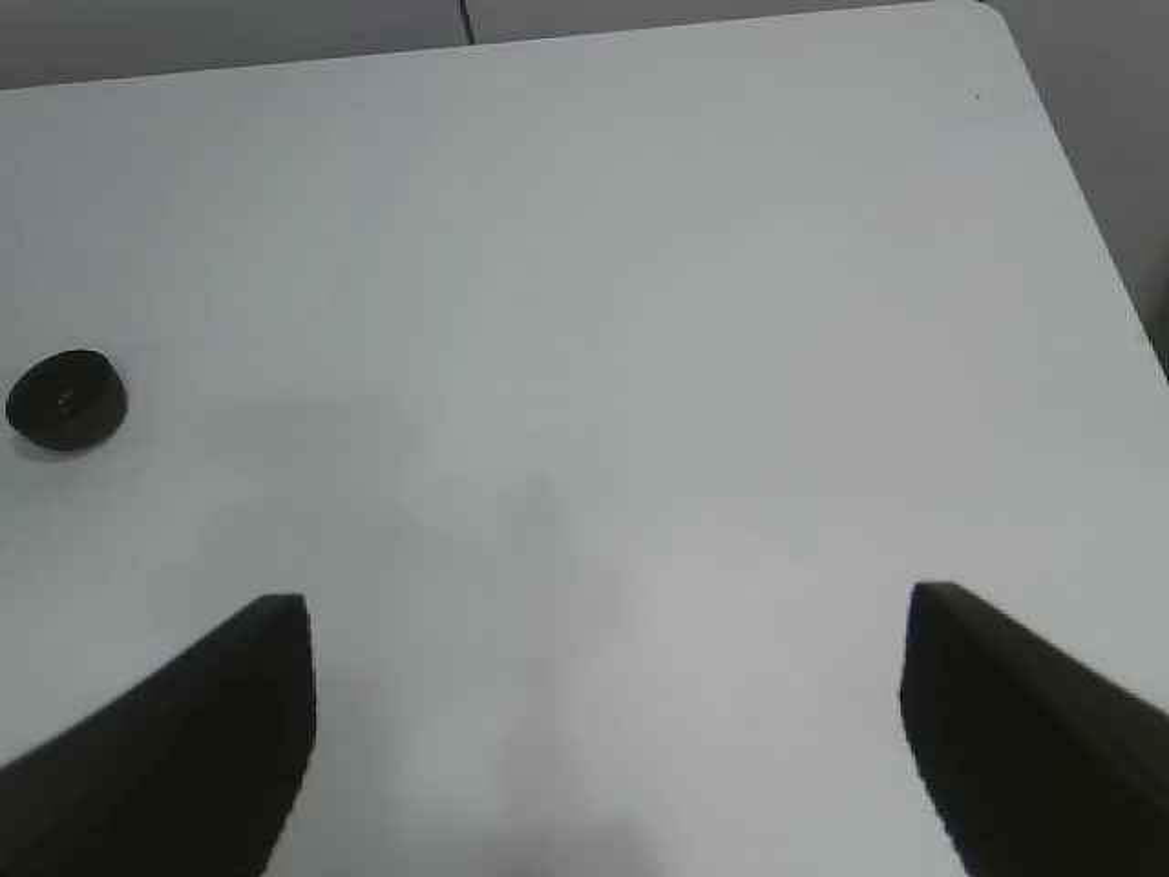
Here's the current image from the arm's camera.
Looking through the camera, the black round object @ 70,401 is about seventeen inches away.
